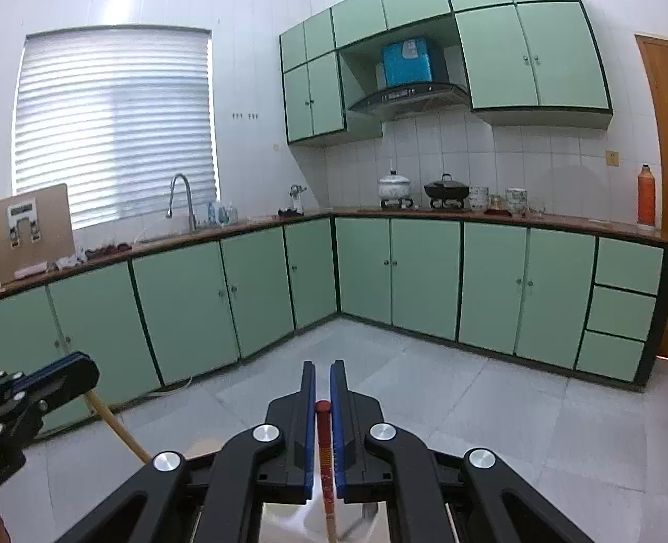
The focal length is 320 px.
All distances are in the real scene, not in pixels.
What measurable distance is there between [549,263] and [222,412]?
5.688 ft

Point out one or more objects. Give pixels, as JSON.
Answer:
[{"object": "red-topped chopstick", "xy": [326, 475]}]

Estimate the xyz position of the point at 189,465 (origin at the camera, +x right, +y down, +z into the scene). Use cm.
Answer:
(-3.6, 4.9, 6.4)

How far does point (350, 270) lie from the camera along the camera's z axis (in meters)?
2.265

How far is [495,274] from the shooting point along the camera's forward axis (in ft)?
5.040

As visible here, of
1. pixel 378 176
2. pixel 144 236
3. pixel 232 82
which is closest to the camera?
pixel 144 236

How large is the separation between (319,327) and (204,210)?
46.12 inches

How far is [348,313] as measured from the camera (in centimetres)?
237.3

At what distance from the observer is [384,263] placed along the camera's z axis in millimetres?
2041

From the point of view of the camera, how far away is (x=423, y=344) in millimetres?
1916

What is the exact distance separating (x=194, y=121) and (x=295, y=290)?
4.600 ft

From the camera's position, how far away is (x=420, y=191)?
232.0 cm

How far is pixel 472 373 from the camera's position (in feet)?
5.012

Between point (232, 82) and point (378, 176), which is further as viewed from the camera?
point (378, 176)

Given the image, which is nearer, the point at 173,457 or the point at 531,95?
the point at 173,457

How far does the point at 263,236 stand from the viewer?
72.01 inches

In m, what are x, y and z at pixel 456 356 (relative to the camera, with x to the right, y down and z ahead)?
(0.710, 0.485, 1.712)

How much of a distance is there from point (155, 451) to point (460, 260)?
1781mm
